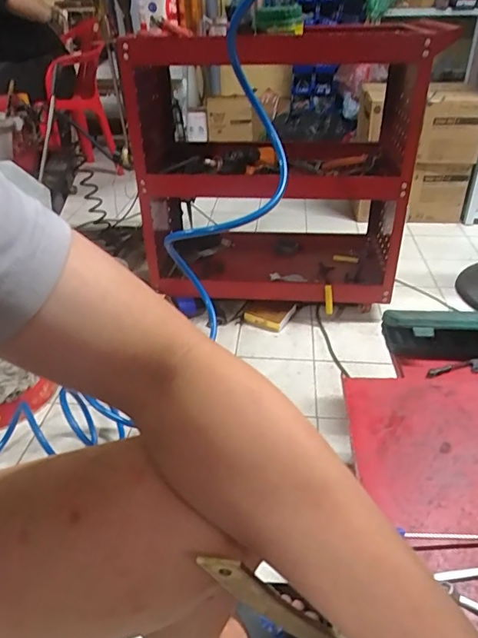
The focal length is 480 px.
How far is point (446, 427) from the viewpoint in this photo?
2.516 ft

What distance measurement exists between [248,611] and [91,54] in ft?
6.764

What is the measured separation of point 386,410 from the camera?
81.2cm

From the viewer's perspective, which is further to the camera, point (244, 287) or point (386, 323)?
point (244, 287)

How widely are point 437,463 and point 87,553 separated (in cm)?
58.1

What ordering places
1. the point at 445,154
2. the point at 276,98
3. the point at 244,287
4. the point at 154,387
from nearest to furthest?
1. the point at 154,387
2. the point at 244,287
3. the point at 445,154
4. the point at 276,98

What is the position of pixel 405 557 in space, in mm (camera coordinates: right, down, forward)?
(81, 116, 234)

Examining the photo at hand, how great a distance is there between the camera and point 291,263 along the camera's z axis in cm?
150.5

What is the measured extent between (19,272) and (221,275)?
4.071ft

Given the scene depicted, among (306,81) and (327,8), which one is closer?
(327,8)

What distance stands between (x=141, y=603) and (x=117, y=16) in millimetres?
1251

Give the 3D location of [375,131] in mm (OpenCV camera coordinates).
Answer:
(415, -571, 1469)

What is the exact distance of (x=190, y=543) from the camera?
11.10 inches

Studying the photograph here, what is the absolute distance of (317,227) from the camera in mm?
1917

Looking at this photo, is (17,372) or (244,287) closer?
(17,372)

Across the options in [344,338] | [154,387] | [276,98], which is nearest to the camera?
[154,387]

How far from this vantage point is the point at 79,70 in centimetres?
198.0

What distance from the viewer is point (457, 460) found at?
0.717 m

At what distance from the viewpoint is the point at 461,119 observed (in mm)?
1447

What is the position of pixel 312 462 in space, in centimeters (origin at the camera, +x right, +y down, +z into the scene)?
(3.9, 7.7, 25.9)

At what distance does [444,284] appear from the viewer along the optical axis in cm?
143.4

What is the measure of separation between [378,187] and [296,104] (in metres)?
1.801

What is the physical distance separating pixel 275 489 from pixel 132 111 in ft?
3.234
